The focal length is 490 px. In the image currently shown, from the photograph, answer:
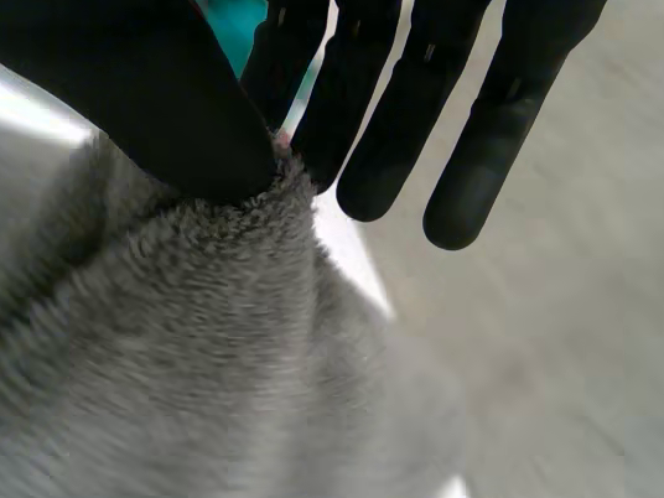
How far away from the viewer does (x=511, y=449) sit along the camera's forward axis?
0.572m

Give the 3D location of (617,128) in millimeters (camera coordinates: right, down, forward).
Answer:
(352, -149, 614)

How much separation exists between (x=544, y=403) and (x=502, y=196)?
0.856 ft

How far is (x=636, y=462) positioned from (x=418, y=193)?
0.404m

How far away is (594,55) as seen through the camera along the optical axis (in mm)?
653

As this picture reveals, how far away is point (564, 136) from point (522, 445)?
38.4 centimetres

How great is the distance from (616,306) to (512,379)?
141 mm

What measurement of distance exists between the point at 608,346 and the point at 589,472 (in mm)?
135

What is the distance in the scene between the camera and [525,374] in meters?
0.587

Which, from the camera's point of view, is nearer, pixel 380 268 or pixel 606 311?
pixel 606 311

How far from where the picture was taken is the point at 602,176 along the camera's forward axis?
0.607 metres

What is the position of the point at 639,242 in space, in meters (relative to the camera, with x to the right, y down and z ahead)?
(0.348, -0.008, 0.570)

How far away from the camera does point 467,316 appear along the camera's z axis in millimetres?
637

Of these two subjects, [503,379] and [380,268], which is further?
[380,268]

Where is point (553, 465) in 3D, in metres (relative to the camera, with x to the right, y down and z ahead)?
(0.240, 0.235, 0.550)

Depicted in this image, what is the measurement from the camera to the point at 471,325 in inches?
24.89

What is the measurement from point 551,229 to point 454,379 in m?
0.222

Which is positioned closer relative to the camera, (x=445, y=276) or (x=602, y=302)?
(x=602, y=302)

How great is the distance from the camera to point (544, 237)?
620 mm

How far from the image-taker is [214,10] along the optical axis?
16.85 inches

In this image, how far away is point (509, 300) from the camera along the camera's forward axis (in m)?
0.619
